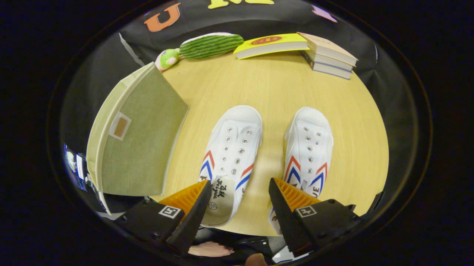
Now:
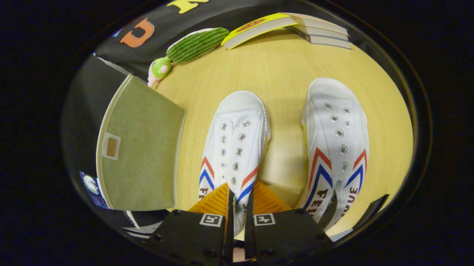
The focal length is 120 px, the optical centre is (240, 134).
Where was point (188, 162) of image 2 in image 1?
[184, 153]
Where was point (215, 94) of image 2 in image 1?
[219, 99]
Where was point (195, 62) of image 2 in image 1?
[204, 63]
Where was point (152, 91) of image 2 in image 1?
[167, 83]
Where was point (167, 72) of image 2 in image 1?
[173, 65]
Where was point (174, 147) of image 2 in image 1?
[173, 139]
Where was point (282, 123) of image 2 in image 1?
[270, 134]
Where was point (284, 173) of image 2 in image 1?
[265, 170]
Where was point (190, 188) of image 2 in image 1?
[181, 177]
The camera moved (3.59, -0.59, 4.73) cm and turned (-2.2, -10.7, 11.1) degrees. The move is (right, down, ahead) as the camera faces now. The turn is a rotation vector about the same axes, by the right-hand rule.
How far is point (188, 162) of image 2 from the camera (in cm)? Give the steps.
In image 1: (184, 153)
Lens distortion: too large to triangulate
Depth by eye ≈ 21.2 cm
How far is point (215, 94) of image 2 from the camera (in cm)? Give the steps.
In image 1: (219, 99)
Lens distortion: too large to triangulate
Depth by eye ≈ 24.5 cm
